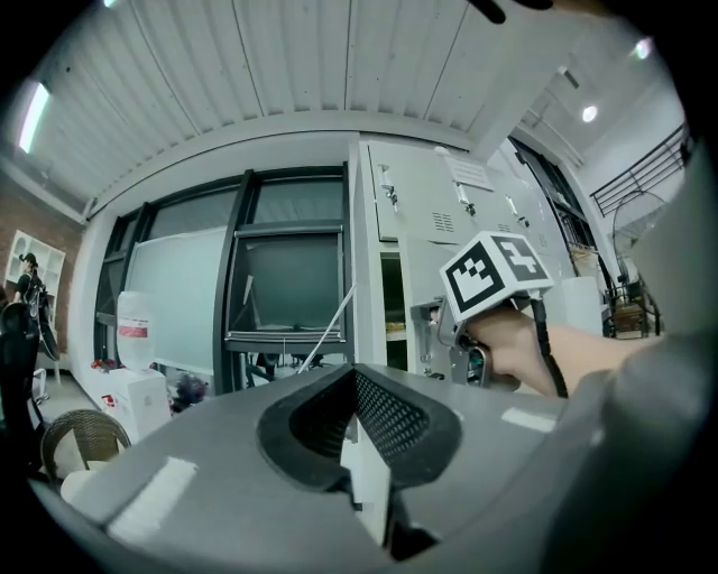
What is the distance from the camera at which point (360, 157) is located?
51.2 cm

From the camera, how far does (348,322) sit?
3.501 feet

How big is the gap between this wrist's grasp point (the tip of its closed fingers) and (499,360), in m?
0.14

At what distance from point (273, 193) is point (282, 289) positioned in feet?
3.24

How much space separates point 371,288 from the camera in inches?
16.05

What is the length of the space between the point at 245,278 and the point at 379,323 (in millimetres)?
1273

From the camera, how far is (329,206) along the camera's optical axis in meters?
1.43

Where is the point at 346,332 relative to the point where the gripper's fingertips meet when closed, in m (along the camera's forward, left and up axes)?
(0.945, 0.084, -0.243)

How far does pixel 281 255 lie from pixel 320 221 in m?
0.41

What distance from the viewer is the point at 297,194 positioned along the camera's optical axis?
4.706 feet

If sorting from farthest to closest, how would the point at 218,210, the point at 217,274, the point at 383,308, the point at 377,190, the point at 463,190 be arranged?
the point at 218,210 → the point at 217,274 → the point at 463,190 → the point at 377,190 → the point at 383,308

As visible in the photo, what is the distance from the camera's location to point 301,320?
1200 millimetres

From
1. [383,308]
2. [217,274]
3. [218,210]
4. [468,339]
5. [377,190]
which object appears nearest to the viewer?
[468,339]

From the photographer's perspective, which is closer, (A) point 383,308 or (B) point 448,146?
(A) point 383,308

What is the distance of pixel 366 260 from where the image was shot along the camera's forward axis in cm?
46.7

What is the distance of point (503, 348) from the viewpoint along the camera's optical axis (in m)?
0.14

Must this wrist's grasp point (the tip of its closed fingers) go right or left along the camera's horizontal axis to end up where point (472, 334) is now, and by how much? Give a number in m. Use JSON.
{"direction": "right", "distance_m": 0.112}

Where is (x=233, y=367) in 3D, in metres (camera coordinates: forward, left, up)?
(1.042, 0.940, -0.616)

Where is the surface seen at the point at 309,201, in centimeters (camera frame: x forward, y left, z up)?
(142.7, 44.9, 78.1)

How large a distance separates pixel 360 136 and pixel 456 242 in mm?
1378

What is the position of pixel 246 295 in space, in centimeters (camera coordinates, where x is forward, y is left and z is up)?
(120.5, 88.9, -7.4)

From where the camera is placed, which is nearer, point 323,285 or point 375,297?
point 375,297

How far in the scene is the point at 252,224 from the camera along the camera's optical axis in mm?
1156

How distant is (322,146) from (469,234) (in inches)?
55.19

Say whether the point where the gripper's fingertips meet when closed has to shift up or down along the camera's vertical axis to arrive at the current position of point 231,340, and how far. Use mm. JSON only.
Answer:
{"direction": "down", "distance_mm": 318}

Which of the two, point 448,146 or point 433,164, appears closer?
point 433,164

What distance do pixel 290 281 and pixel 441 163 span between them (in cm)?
118.7
